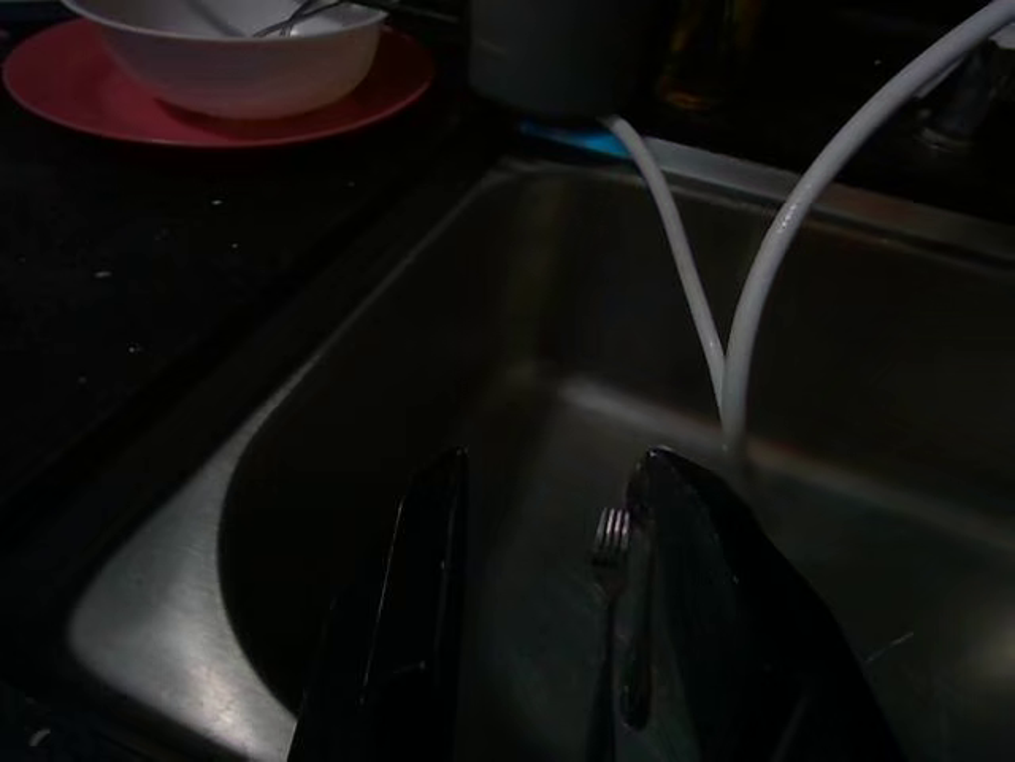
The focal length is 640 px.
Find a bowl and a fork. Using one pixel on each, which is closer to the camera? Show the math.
Bowl: at (192, 51), depth ~ 27.8 cm
Fork: at (605, 546), depth ~ 43.8 cm
Depths: 27.8 < 43.8
Answer: bowl
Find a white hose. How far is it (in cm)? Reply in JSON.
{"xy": [619, 126], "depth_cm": 39.8}
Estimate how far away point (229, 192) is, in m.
0.291
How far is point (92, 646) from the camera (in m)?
0.171
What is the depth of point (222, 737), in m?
0.160
